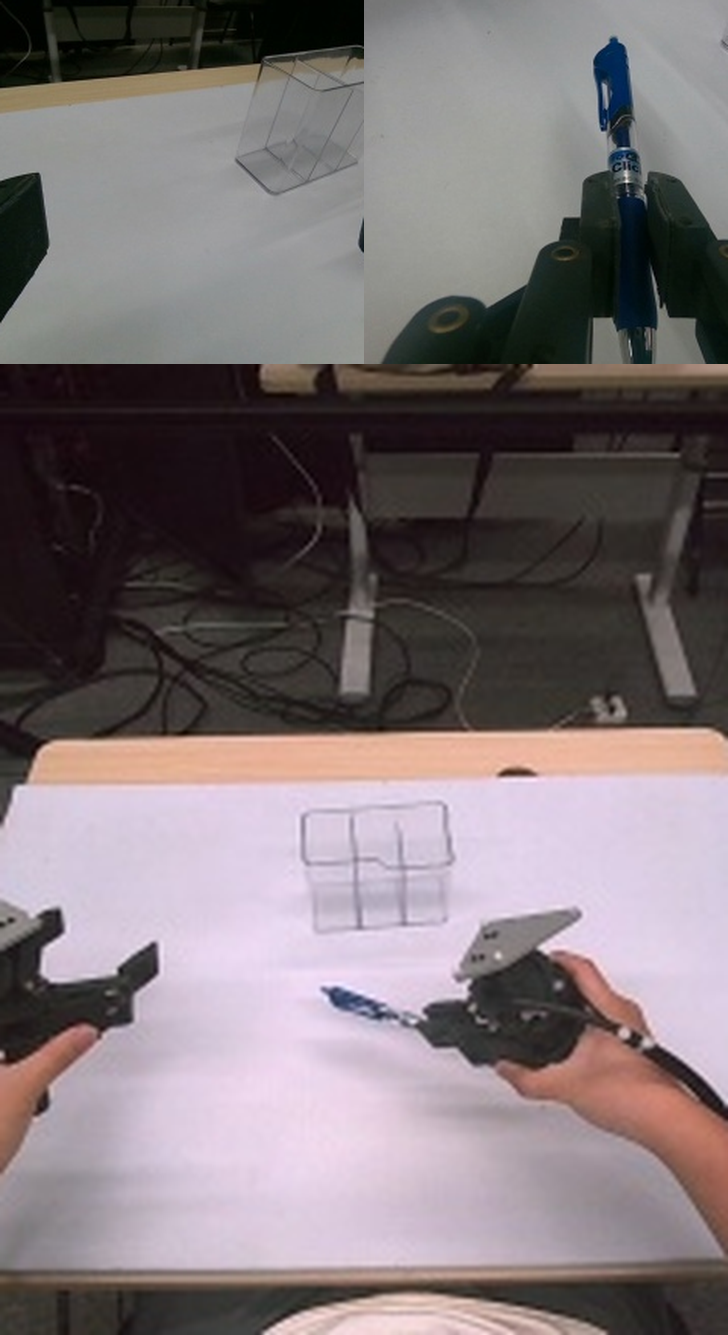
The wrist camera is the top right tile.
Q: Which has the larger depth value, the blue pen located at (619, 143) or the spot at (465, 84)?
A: The spot at (465, 84)
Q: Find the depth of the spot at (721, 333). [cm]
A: 5.8 cm
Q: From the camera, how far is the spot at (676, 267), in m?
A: 0.071 m
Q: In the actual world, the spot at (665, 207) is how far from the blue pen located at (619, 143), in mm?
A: 29 mm
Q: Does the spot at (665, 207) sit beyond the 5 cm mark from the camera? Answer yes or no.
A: Yes
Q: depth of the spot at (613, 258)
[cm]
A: 7.5 cm
